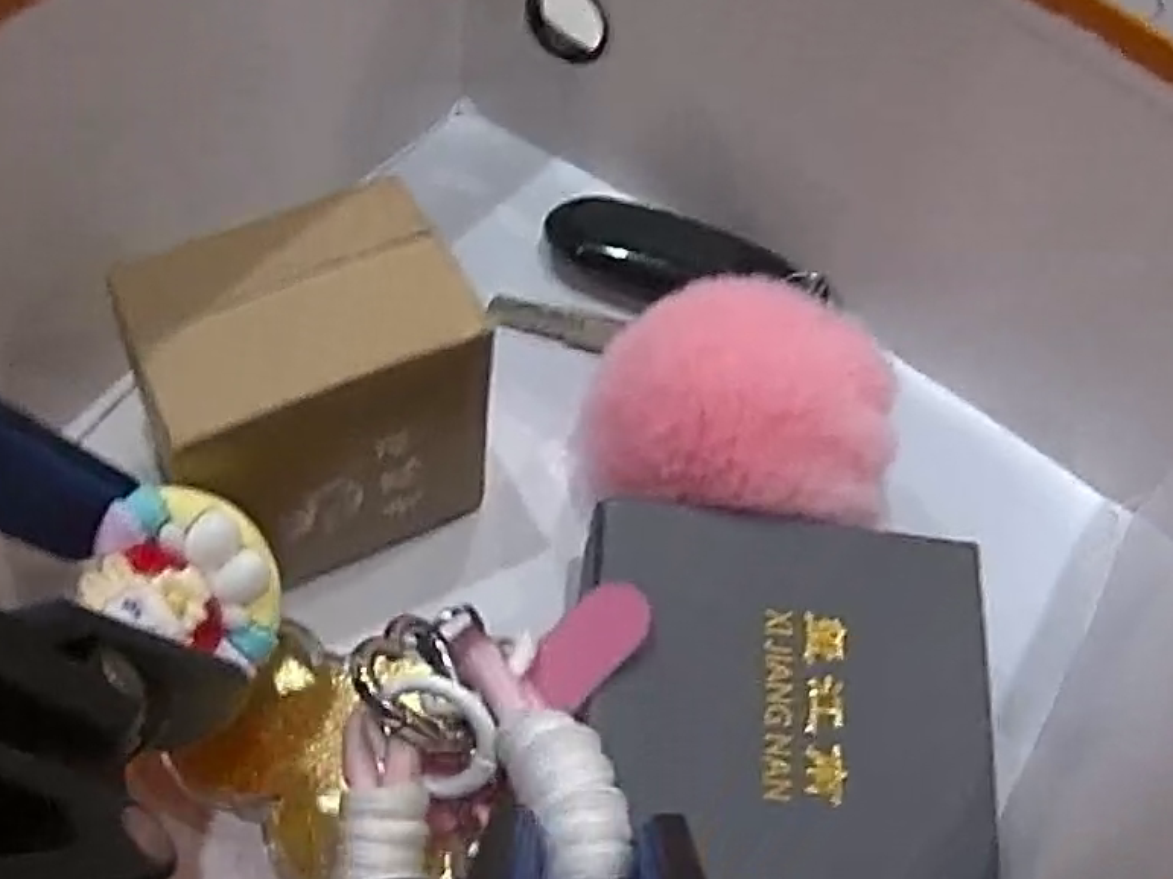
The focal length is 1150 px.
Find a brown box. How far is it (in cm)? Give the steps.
Position in the image: (309, 353)
Endpoints: (155, 440), (488, 332)
Apparent size = sqrt((488 - 155)**2 + (440 - 332)**2) = 350 px
Actual size ~ 5.8 cm
Depth = focal length * actual size / apparent size = 1150 * 5.8 / 350 = 19.1 cm
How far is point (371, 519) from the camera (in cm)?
21.7
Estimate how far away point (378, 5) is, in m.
0.234
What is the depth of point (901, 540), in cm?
20.8
